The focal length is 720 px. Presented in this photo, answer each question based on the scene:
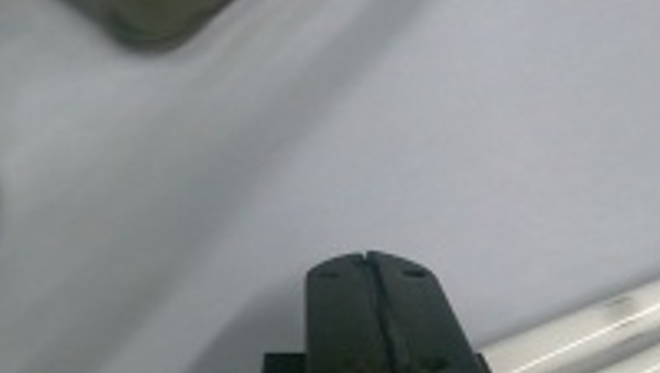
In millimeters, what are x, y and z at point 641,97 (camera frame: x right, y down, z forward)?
(59, -17, 142)

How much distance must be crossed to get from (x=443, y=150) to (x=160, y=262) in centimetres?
5.4

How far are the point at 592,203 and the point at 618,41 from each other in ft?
0.124

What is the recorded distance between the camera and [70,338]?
0.110 m

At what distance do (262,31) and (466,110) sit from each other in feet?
0.138

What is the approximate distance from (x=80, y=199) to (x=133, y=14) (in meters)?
0.035

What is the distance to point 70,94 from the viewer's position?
0.432 feet

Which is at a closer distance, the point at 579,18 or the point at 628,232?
the point at 628,232

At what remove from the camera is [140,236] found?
12.0 cm

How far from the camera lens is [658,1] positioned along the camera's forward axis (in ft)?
0.504

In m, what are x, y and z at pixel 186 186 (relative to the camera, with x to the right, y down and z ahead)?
(-0.025, 0.000, 0.125)

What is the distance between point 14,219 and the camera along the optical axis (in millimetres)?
119

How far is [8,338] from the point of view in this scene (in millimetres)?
109

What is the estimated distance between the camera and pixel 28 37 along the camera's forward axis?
137mm

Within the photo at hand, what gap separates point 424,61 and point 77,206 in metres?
0.070

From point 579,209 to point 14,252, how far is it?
0.098m

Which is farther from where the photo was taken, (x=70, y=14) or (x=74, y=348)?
(x=70, y=14)

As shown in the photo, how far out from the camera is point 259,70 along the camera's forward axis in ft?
0.451

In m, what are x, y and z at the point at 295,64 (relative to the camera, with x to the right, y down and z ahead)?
(-0.007, -0.023, 0.139)

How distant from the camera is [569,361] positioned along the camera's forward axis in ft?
0.378
